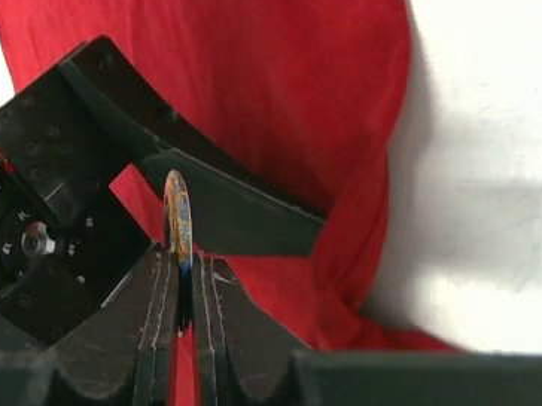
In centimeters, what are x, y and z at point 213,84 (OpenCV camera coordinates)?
(-2.4, -5.0, 24.5)

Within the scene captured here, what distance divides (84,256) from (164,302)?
0.128 metres

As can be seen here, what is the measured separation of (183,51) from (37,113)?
0.259 feet

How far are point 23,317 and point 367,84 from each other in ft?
0.451

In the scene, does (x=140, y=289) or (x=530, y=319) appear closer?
(x=140, y=289)

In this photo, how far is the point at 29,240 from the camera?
20.6 cm

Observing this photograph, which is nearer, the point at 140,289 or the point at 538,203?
the point at 140,289

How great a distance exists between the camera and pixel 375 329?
202 mm

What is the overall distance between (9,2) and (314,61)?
0.396 m

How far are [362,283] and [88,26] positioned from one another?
243mm

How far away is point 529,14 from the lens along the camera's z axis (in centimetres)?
13.6

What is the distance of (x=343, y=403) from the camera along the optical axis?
32mm

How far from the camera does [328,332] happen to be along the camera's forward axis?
208mm

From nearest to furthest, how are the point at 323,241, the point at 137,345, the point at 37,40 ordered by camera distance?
the point at 137,345 → the point at 323,241 → the point at 37,40

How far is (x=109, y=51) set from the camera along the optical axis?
0.709 ft

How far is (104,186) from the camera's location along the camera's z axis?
0.220m

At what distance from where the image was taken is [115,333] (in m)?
0.087

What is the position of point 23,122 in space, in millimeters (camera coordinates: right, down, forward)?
(-89, -29, 201)

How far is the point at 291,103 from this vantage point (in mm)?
207

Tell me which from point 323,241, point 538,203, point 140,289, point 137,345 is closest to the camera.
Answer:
point 137,345

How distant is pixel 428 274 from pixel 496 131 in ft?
0.171

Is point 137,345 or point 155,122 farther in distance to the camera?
point 155,122

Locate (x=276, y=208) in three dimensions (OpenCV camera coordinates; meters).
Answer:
(0.001, 0.002, 0.202)
